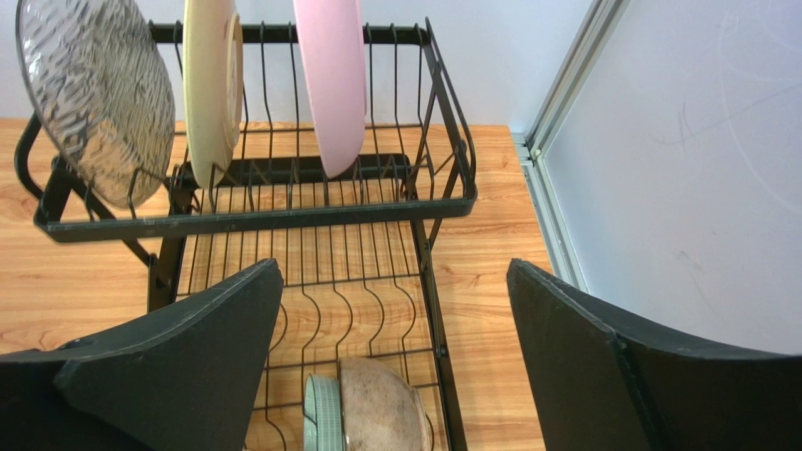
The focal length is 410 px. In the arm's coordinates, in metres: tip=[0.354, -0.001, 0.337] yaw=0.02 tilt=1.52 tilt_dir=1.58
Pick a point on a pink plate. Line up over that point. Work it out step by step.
Pink plate: at (329, 41)
Going straight down, the gripper lands at: (374, 395)
Offset right in the picture ≈ -0.033 m
Offset up in the picture ≈ 0.113 m
Picture right, in the arm's axes = (cos(yaw), sin(yaw)) = (cos(0.02), sin(0.02)) = (1.000, 0.020)
Picture up, in the arm's axes = (-sin(yaw), cos(yaw)) = (-0.020, 1.000)
Move = offset right × picture right + offset up × picture up = -0.033 × (1.000, 0.020) + 0.113 × (-0.020, 1.000) = (-0.035, 0.112) m
Target = tip + move = (0.354, -0.001) + (-0.035, 0.112) = (0.319, 0.111) m
Length of the move = √((-0.035)² + 0.112²) = 0.117 m
Lined up to begin with (within 0.02 m)? 0.117 ≥ 0.02, so no
